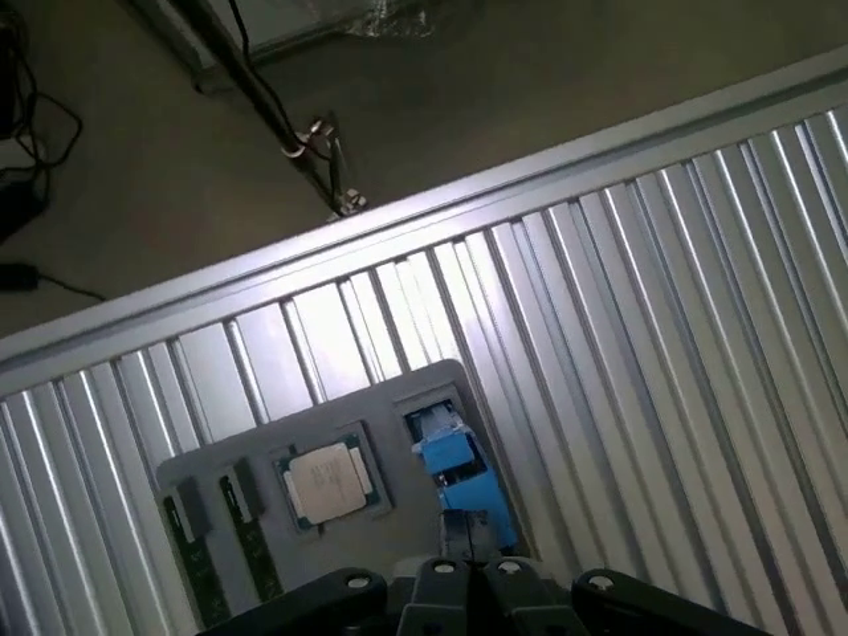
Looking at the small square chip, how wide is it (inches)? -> 1.9
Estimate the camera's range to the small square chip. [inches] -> 12.2
